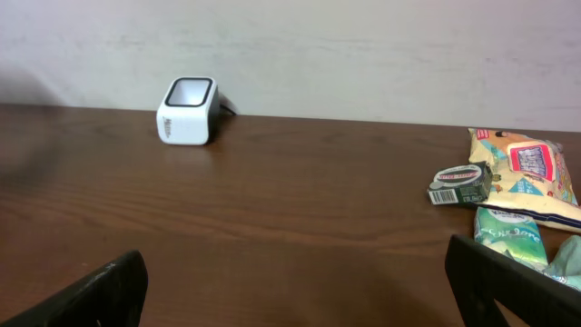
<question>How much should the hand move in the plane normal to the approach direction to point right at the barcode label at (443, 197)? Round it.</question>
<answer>19 centimeters to the right, 12 centimeters down.</answer>
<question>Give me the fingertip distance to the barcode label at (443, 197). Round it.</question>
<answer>33 centimeters.</answer>
